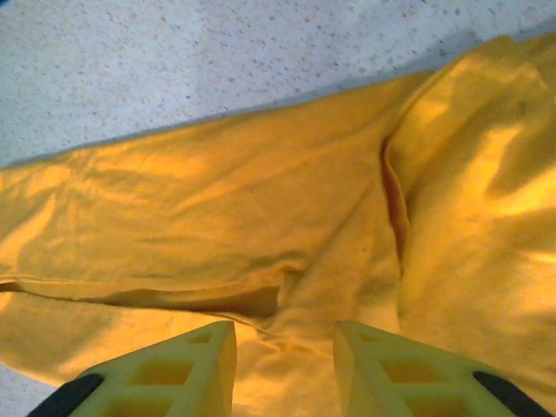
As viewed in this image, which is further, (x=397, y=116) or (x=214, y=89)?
(x=214, y=89)

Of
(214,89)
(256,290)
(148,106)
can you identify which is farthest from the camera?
(148,106)

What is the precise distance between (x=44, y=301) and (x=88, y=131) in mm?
171

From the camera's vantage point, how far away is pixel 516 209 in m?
0.153

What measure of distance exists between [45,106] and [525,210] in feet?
1.345

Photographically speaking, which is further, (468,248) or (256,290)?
(256,290)

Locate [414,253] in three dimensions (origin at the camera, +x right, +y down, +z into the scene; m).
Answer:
(0.070, 0.021, 0.174)

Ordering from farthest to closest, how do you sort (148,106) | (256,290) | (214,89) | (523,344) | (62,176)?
(62,176) > (148,106) > (214,89) > (256,290) > (523,344)

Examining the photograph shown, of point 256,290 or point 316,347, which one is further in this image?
point 256,290

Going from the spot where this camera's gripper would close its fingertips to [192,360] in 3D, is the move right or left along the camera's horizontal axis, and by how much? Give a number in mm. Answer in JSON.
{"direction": "left", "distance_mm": 19}

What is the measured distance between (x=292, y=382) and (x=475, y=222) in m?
0.139

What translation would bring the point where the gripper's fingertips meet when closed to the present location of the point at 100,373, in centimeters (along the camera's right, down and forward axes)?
(-3.5, -0.4, -2.9)

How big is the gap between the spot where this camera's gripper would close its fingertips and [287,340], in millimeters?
107

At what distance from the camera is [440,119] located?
6.60 inches

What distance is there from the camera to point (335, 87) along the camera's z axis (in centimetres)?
20.2

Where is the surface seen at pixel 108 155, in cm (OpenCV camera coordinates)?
(-14.4, -4.7, 28.5)

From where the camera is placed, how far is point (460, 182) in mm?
162

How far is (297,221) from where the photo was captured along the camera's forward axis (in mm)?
207

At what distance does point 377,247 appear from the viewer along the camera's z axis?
17.9 centimetres

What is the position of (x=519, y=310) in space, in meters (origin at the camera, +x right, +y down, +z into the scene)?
(0.113, 0.046, 0.158)

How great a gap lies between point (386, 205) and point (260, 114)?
102mm

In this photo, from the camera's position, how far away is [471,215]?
0.161 metres

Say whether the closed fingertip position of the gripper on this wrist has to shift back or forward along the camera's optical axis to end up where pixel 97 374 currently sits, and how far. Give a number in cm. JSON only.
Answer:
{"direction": "back", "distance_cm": 2.9}

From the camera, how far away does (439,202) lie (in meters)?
0.169

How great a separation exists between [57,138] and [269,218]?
0.252 metres

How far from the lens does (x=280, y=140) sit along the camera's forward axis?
21.3cm

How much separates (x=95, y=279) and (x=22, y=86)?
0.778 ft
